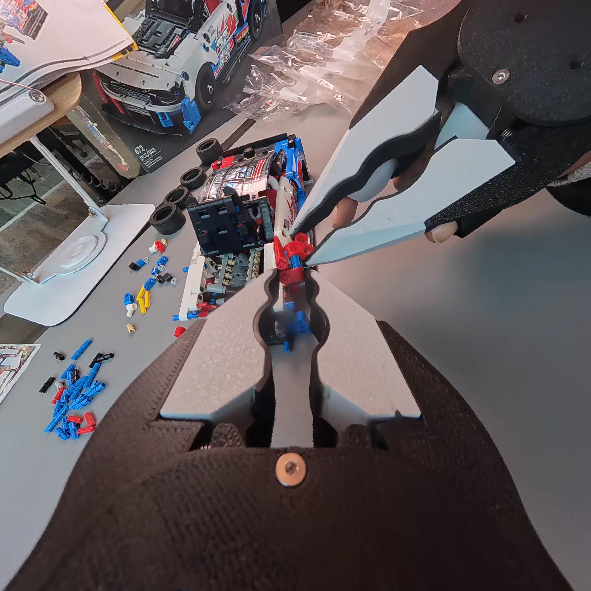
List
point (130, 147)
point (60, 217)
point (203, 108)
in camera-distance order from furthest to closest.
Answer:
point (60, 217)
point (203, 108)
point (130, 147)

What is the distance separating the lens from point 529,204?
22.1 cm

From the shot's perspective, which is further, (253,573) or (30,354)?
(30,354)

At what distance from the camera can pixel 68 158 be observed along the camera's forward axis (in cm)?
148.7

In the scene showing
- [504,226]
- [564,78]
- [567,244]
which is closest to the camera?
[564,78]

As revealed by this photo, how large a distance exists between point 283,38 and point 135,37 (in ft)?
0.909

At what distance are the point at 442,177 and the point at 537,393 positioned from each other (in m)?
0.138

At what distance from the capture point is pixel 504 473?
5.4cm

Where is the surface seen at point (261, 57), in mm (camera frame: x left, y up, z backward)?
(55, 381, -407)

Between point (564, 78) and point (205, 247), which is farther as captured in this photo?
point (205, 247)

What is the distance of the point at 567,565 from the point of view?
0.114m

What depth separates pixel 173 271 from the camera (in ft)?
1.012

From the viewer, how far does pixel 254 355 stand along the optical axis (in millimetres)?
80

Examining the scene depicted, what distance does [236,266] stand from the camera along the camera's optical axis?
0.233 metres

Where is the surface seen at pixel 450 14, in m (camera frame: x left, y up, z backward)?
(-0.071, 0.129, -0.118)

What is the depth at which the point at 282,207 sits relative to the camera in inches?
9.43

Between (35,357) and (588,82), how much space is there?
0.482 meters

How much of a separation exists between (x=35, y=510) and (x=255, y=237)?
0.902 ft

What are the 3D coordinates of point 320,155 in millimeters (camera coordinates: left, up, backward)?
(-34, 196, -356)

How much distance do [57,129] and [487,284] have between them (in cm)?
387.8

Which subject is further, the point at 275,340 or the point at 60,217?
the point at 60,217

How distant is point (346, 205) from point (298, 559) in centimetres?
17.3

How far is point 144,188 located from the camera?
462 millimetres
